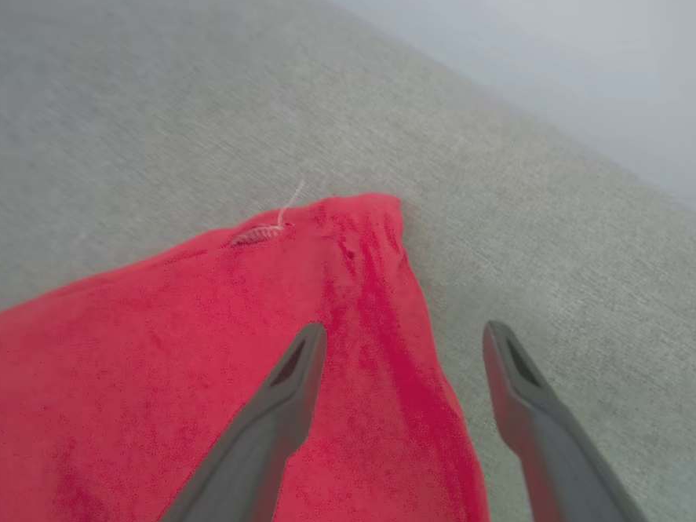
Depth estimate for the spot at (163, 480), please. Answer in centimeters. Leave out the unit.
15.4
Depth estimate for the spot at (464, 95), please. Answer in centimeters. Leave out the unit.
22.4
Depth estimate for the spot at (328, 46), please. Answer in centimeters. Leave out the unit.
24.2
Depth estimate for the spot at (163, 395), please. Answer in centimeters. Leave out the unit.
16.7
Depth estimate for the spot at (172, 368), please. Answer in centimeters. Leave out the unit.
17.0
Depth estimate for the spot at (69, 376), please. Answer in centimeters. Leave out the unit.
17.2
